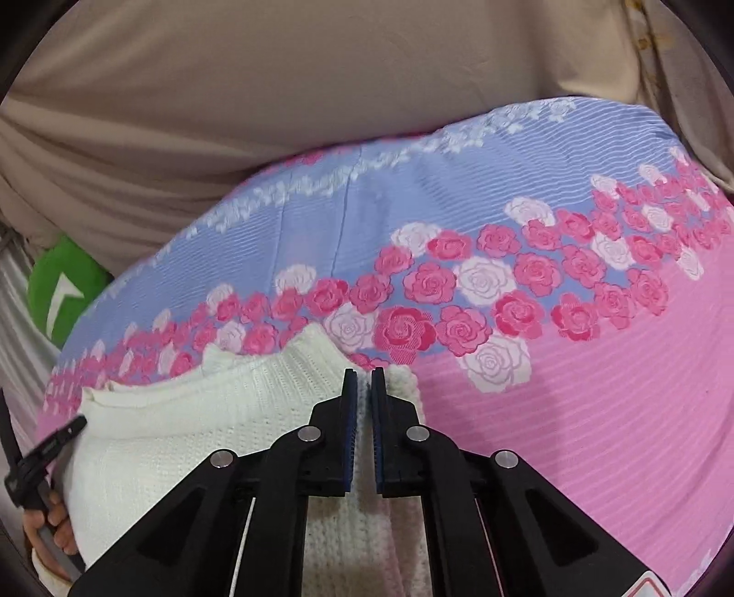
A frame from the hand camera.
(1) Is the spot at pixel <224, 430> out past 200 millimetres from the camera?
a. Yes
b. No
Solution: b
(2) Tell me how far it is between the spot at pixel <443, 286> and the spot at pixel <406, 136>.
a. 178 millimetres
b. 107 millimetres
c. 296 millimetres
Solution: c
(3) Give me the range from the camera to the spot at pixel <542, 419>.
a. 176 millimetres
b. 481 millimetres
c. 107 millimetres
d. 291 millimetres
Solution: c
(4) Tell me the depth offset from the spot at pixel <443, 286> to the spot at pixel <406, 136>.
a. 262 millimetres
b. 180 millimetres
Solution: b
(5) Is the gap between the camera and the spot at pixel <232, 227> smaller than 600 millimetres?
a. No
b. Yes
Solution: b
(6) how far away is the spot at pixel <608, 309> from the spot at pixel <232, 227>
a. 361 millimetres
b. 242 millimetres
c. 540 millimetres
Solution: a
